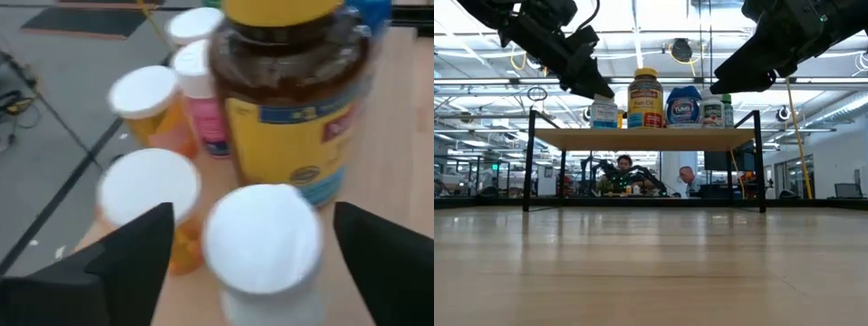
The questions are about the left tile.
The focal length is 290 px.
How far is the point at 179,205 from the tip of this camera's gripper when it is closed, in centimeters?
3.7

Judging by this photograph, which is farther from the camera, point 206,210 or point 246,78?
point 206,210

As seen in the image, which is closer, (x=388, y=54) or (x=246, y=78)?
(x=246, y=78)

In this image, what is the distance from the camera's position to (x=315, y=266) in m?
0.088

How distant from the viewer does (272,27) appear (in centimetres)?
10.5

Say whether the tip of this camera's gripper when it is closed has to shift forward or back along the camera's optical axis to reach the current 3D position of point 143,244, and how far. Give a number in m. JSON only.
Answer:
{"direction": "back", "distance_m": 0.031}

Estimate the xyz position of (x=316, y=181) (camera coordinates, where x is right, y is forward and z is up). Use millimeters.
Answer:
(54, 156, -10)

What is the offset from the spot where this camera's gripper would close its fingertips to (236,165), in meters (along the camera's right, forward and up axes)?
(-0.003, 0.063, 0.019)

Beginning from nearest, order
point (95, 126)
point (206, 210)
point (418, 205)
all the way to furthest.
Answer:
point (206, 210) < point (418, 205) < point (95, 126)

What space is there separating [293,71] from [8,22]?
4131 mm

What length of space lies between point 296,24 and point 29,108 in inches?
98.60

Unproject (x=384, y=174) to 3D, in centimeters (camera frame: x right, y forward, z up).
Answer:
(11.1, 18.9, -0.8)

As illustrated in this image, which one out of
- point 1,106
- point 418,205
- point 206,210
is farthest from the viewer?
point 1,106

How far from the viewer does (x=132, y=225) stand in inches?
3.36

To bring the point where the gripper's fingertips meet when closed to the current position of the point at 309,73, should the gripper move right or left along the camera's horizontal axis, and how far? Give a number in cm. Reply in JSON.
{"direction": "right", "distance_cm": 2.0}

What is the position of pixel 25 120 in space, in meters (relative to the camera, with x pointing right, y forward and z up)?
(-1.326, 2.076, 0.292)

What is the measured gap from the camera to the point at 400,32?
0.913 feet

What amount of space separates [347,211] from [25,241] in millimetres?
1710

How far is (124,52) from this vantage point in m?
2.362

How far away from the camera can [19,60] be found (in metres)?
2.614

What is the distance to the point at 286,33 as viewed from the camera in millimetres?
106

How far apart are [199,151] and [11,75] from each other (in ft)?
9.348

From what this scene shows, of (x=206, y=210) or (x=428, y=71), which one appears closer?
(x=206, y=210)

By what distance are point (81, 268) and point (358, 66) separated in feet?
0.379

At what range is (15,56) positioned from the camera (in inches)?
105.79

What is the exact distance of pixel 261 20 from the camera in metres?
0.105

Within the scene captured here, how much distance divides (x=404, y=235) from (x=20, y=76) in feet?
9.554
